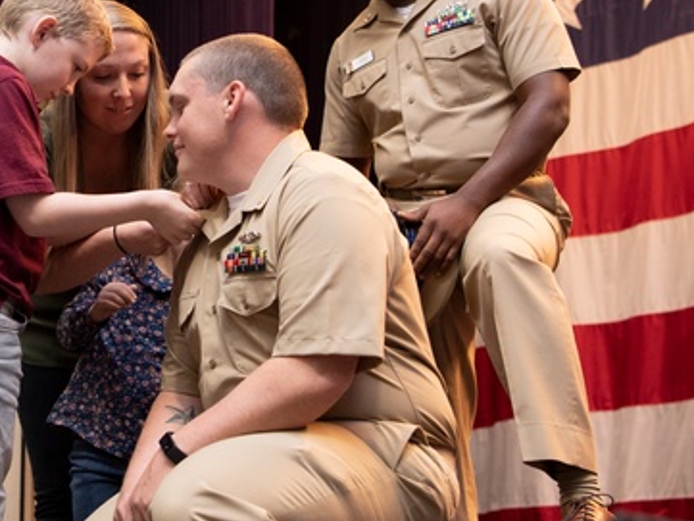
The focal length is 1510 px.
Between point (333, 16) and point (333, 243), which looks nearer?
point (333, 243)

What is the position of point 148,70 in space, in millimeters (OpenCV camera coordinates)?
(-335, -323, 2543)

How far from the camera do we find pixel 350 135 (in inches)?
112

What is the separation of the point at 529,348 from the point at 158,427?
57cm

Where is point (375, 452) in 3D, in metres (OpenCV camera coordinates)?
(0.03, 0.24, 1.91)

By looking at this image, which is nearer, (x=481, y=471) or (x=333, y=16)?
(x=481, y=471)

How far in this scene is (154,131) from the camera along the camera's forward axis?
257cm

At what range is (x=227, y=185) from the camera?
2052mm

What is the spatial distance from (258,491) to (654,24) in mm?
4138

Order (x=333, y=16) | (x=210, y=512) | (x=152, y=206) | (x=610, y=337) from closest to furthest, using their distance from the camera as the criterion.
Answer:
1. (x=210, y=512)
2. (x=152, y=206)
3. (x=610, y=337)
4. (x=333, y=16)

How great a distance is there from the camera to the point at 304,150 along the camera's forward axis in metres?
2.01

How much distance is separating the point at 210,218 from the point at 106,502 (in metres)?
0.42

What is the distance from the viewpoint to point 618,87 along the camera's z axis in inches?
223

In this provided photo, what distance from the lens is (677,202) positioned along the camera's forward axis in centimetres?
542

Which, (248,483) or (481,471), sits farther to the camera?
(481,471)

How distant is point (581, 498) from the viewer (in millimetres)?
2231

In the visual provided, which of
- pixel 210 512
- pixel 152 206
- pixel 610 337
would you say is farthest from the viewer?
pixel 610 337

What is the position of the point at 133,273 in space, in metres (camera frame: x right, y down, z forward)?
(-0.36, 0.02, 2.54)

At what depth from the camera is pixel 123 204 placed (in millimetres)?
2128

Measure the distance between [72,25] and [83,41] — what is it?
3 cm

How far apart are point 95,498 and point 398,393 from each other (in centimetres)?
63

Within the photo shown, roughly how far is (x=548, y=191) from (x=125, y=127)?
2.32ft

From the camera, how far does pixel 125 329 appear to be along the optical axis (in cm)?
244
